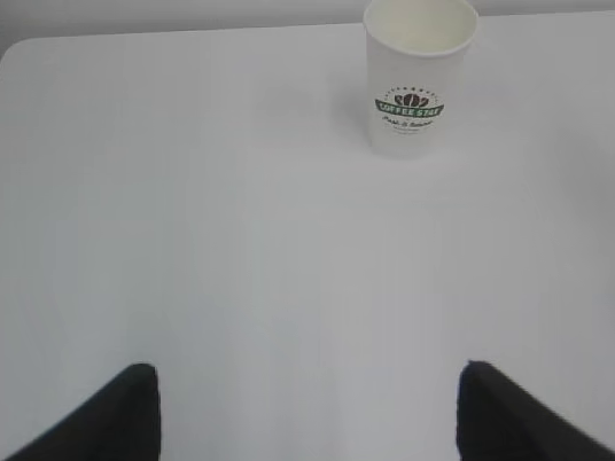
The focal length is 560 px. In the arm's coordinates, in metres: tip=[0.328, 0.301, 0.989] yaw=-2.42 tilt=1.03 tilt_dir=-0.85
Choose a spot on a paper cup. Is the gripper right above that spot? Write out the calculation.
Paper cup: pixel (419, 39)
Spot straight below the gripper: below the picture
Gap right in the picture: about 0.096 m
Gap up in the picture: about 0.386 m
Picture right, in the arm's axes = (cos(yaw), sin(yaw)) = (cos(-2.42), sin(-2.42)) = (-0.751, -0.661)
Picture up, in the arm's axes = (-sin(yaw), cos(yaw)) = (0.661, -0.751)
Move = gap right * picture right + gap up * picture up = 0.096 * (-0.751, -0.661) + 0.386 * (0.661, -0.751) = (0.183, -0.353) m
New position = tip + move = (0.328, 0.301) + (0.183, -0.353) = (0.511, -0.052) m
Length of the move = sqrt(0.183^2 + (-0.353)^2) = 0.398 m
Lined up (within 0.02 m)? 0.398 >= 0.02, so no
